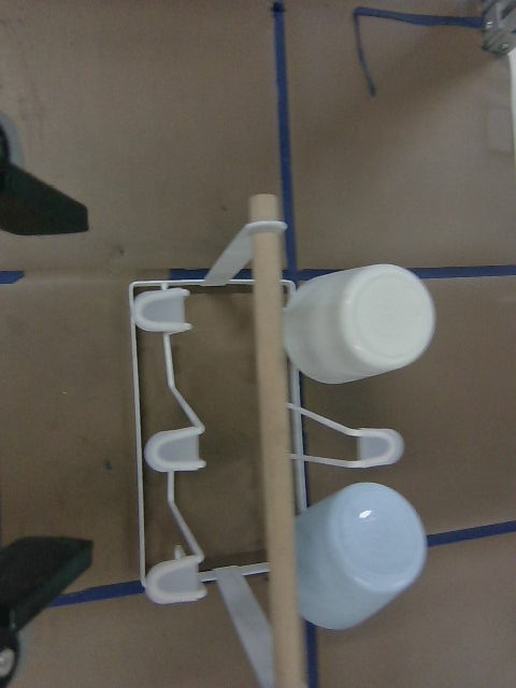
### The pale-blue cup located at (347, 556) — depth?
Its depth is about 26.1 centimetres.

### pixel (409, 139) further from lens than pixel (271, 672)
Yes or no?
Yes.

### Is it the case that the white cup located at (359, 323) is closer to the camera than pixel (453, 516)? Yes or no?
Yes.

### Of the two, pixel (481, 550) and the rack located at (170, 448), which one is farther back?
That would be pixel (481, 550).

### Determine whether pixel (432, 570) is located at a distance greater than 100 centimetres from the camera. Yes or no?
No.

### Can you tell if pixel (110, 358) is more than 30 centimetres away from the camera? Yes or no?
Yes.

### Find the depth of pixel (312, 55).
About 44.1 centimetres.

